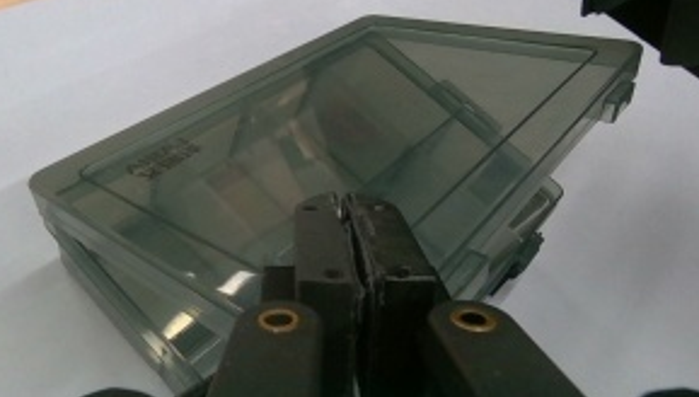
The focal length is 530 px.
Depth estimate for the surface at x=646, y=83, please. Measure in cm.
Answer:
Roughly 45.2 centimeters from the viewpoint.
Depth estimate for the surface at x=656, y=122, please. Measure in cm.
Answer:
Roughly 42.2 centimeters from the viewpoint.
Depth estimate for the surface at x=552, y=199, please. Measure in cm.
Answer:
Roughly 26.1 centimeters from the viewpoint.
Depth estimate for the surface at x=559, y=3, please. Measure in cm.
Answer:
Roughly 48.3 centimeters from the viewpoint.
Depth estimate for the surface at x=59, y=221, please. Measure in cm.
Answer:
Roughly 17.2 centimeters from the viewpoint.
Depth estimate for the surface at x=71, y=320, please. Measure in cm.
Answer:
Roughly 18.6 centimeters from the viewpoint.
